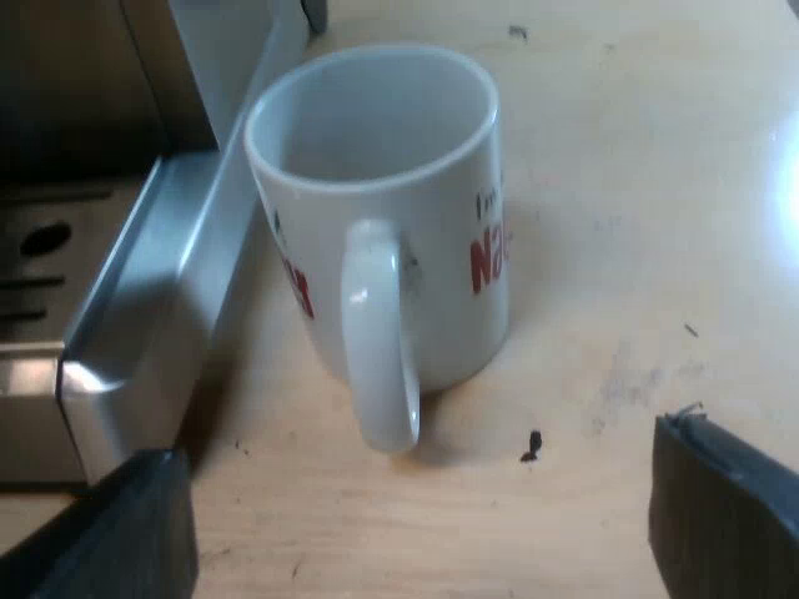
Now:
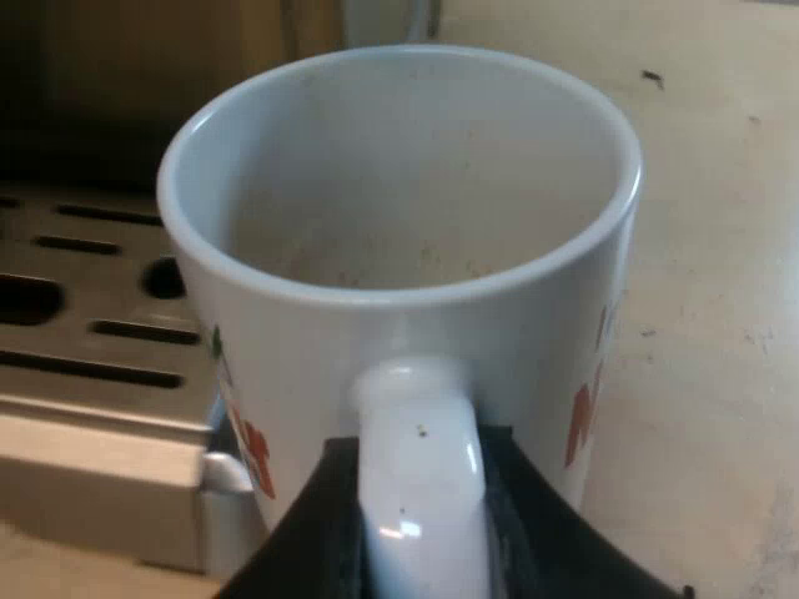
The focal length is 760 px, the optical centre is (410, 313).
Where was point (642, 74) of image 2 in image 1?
[510, 29]
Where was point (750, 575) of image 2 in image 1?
[593, 413]
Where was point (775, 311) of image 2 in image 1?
[624, 198]
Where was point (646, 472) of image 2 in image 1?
[500, 347]
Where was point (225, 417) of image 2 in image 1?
[81, 334]
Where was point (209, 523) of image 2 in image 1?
[79, 426]
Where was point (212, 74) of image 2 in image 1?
[58, 68]
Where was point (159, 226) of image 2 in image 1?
[36, 206]
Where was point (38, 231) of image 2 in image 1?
out of view
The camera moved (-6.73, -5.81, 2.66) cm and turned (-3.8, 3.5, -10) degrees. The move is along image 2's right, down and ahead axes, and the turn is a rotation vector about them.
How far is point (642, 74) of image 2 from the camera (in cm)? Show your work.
In image 1: (510, 29)
Lens distortion: small
Without the rotation = (510, 29) rotated by (3.8, -3.5, 10) degrees = (518, -9)
Shift in x = 518 - 642 = -124 px
Pixels from centre = 518 - 410 = 108 px
Depth = (focal length · move right - pixels from centre · move ahead) / shift = (760 · (-6.73) - 108 · 2.66) / (-124) = (-5114.8 - 287.28) / (-124) = -5402.08 / (-124) = 43.6 cm
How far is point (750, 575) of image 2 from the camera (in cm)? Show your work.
In image 1: (593, 413)
Lens distortion: small
Without the rotation = (593, 413) rotated by (3.8, -3.5, 10) degrees = (528, 387)
Shift in x = 528 - 750 = -222 px
Pixels from centre = 528 - 410 = 118 px
Depth = (focal length · move right - pixels from centre · move ahead) / shift = (760 · (-6.73) - 118 · 2.66) / (-222) = (-5114.8 - 313.88) / (-222) = -5428.68 / (-222) = 24.5 cm
